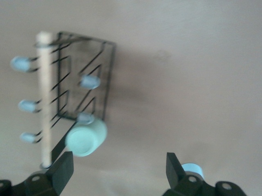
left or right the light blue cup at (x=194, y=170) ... Right.
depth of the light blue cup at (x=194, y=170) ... 46.3 centimetres.
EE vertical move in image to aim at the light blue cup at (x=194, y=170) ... Down.
